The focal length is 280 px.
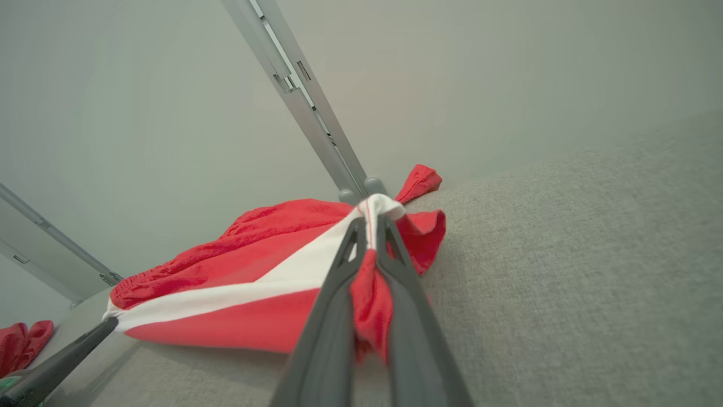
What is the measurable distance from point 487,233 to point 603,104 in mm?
439

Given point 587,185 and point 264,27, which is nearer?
point 587,185

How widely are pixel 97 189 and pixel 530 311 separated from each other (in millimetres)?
982

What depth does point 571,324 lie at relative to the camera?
0.132 meters

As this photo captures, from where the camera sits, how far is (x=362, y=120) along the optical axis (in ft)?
1.729

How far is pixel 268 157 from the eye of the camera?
1.934 ft

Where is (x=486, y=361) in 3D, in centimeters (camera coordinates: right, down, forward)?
(6.2, 7.8, 13.5)

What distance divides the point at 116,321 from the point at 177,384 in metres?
0.112

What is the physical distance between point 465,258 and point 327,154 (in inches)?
16.95

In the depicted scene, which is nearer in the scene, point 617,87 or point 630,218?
point 630,218

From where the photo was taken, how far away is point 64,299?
857 mm

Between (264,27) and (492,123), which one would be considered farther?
(492,123)

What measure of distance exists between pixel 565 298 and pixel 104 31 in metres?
0.756

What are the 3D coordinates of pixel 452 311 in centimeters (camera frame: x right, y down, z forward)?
(5.4, 6.4, 16.3)

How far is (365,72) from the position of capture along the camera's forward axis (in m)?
0.474

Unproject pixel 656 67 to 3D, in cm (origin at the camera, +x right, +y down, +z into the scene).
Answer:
(46.0, -21.1, 40.2)

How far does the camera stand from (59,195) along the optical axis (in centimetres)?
75.4

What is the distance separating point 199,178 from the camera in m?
0.646

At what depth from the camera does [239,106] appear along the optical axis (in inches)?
20.89

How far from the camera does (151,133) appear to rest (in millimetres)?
591

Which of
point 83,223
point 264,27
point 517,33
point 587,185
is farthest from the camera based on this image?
point 83,223

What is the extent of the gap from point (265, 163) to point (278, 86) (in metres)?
0.170

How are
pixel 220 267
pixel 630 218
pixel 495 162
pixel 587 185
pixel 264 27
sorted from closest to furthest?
pixel 630 218 < pixel 587 185 < pixel 220 267 < pixel 264 27 < pixel 495 162
